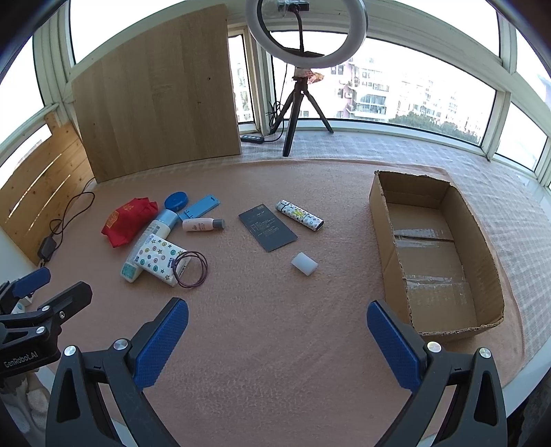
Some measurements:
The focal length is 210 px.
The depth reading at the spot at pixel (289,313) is 24.5 cm.
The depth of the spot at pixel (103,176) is 52.2 cm.
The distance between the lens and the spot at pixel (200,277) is 28.5 cm.
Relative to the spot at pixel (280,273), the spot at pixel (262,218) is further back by 6.5 cm.
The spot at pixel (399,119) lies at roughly 52.7 cm from the camera.
